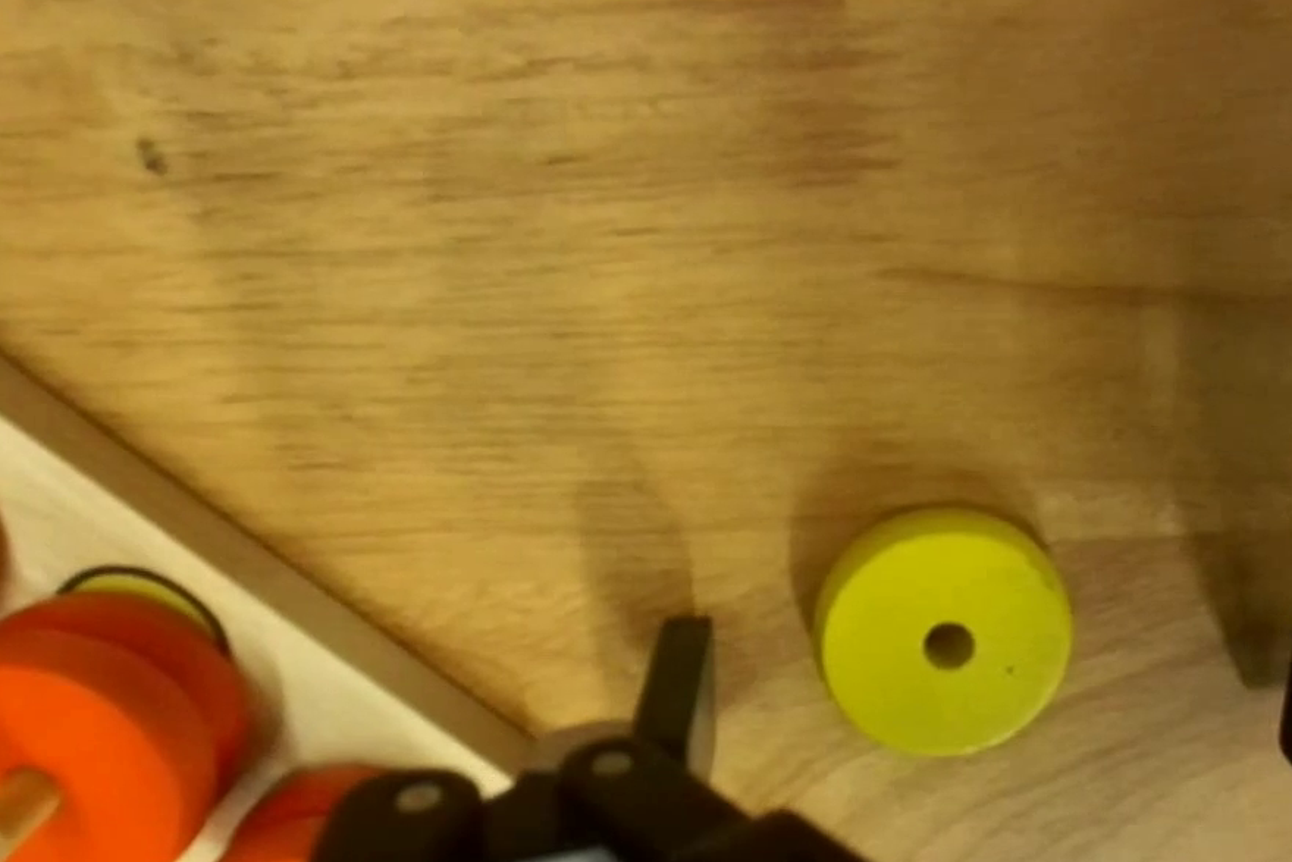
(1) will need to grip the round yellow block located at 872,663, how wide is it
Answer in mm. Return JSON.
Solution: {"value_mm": 36}
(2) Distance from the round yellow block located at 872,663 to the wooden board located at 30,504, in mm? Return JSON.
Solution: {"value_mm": 116}
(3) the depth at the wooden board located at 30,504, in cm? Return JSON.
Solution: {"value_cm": 14.4}
